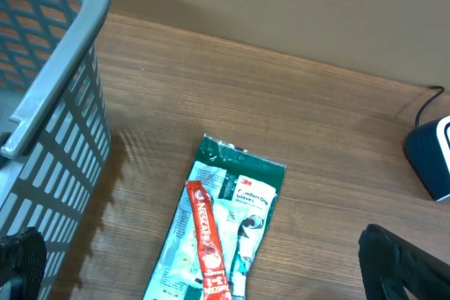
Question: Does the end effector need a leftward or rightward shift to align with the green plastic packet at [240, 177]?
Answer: right

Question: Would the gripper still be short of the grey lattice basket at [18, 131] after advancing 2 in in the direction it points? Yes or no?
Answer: Yes

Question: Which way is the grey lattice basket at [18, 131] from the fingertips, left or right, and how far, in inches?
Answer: 3.9 left

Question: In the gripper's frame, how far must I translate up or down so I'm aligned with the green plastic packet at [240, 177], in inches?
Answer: 6.6 down

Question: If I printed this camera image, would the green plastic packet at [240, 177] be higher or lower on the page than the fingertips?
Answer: Higher

